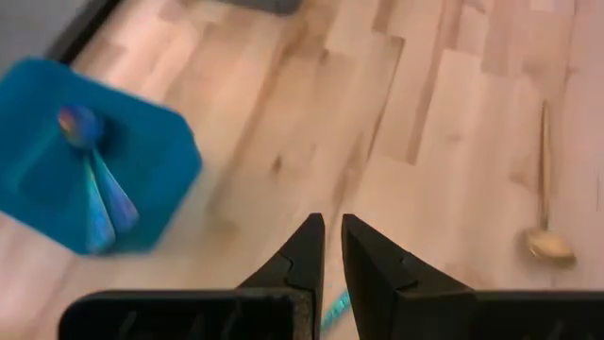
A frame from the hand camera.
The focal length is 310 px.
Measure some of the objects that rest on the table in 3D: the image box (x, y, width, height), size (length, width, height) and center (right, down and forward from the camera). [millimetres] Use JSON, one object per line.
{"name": "teal utensil", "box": [85, 156, 31, 98], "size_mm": [100, 20, 71], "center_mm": [-163, 29, 258]}
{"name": "teal utensil", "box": [92, 148, 48, 85], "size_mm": [104, 19, 72], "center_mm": [-153, 18, 262]}
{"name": "gold spoon", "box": [525, 102, 52, 165], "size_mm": [154, 35, 19], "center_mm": [224, 10, 277]}

